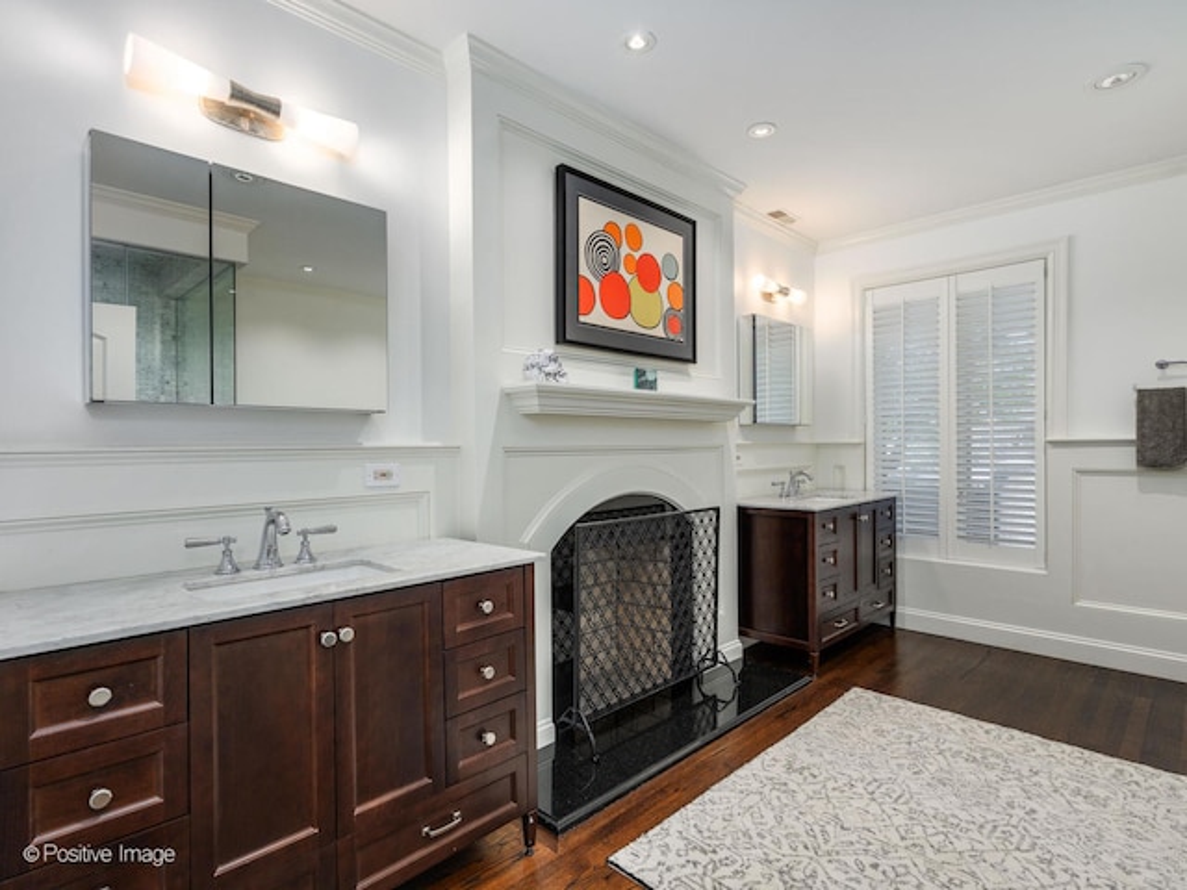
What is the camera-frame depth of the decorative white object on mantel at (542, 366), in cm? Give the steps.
Edges: (522, 373), (568, 373)
Physical span parallel to the image plane: about 18.3 cm
Span in pixels = 568 - 522 = 46 px
Focal length: about 640 px
Depth = focal length * physical span / span in pixels = 640 * 18.3 / 46 = 254.6 cm
